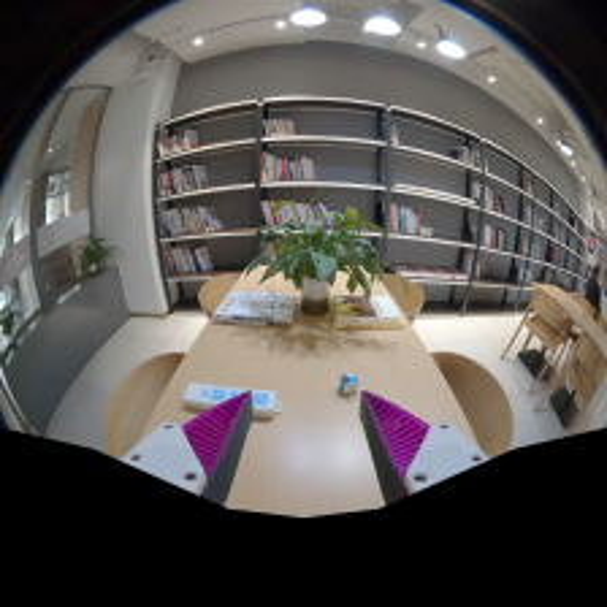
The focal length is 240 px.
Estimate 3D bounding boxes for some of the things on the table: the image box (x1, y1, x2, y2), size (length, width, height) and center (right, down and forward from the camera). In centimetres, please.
- small blue toy: [339, 374, 358, 396], [3.5, 2.2, 4.7], [9.4, 17.9, 47.1] cm

